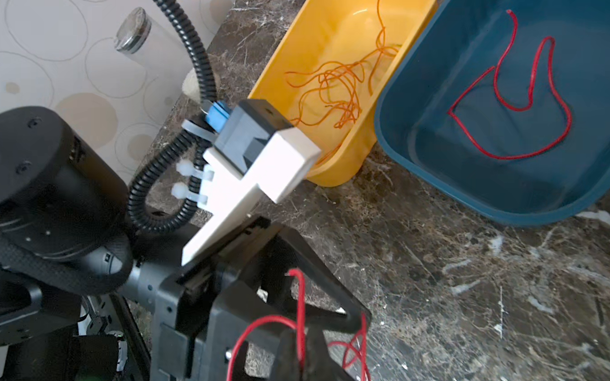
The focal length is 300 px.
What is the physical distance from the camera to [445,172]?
0.280 m

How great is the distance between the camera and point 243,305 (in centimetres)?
14.8

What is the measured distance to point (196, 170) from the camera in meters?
0.164

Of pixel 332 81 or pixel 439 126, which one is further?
pixel 332 81

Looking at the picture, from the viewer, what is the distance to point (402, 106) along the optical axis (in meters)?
0.285

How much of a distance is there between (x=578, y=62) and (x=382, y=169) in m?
0.182

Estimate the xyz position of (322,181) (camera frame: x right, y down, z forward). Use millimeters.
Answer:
(18, -10, 317)

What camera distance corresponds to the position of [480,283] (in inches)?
9.70

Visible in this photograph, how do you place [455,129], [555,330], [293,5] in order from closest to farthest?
1. [555,330]
2. [455,129]
3. [293,5]

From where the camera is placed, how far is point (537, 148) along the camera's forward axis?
0.247 meters

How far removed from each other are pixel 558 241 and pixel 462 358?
10.9cm

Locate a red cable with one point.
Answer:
(519,114)

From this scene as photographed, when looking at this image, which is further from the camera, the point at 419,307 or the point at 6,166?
the point at 419,307

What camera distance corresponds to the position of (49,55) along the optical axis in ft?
1.613

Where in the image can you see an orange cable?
(338,101)

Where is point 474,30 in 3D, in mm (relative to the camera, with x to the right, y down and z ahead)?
(168, -150, 293)

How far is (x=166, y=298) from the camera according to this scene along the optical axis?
0.146 metres

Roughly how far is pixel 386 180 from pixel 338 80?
0.477ft

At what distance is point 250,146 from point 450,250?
20.5 centimetres
